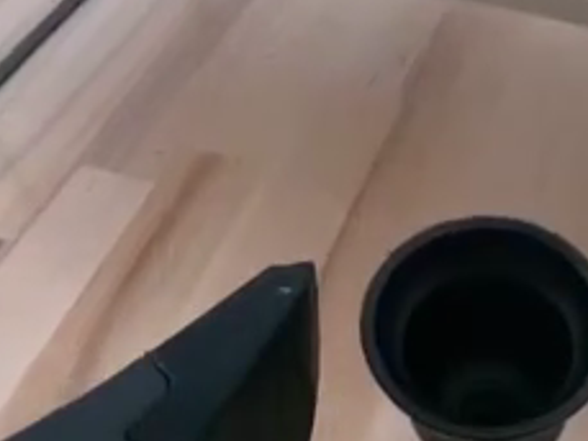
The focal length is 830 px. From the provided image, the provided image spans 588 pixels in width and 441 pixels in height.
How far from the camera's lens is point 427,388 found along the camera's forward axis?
11.6 centimetres

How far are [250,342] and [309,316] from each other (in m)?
0.01

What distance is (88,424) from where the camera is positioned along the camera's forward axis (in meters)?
0.07

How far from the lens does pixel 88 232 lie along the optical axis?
1.294ft

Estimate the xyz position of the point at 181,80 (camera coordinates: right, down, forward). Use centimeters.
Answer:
(-5.9, -7.5, 44.8)

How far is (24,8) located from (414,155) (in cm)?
25.8

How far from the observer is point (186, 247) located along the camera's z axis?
0.38m

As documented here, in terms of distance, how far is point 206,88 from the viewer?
44.2cm

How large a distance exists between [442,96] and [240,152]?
0.11 m

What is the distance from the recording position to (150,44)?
0.47m

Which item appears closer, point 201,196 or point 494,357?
point 494,357

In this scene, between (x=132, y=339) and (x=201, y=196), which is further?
(x=201, y=196)

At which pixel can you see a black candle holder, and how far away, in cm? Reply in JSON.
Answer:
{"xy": [489, 355], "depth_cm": 11.6}

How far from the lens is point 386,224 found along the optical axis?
374 millimetres

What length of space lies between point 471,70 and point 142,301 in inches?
7.94

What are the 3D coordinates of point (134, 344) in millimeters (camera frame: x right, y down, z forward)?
(-63, 50, 355)

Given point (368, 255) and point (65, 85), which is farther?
point (65, 85)

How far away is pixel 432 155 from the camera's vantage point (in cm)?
39.5
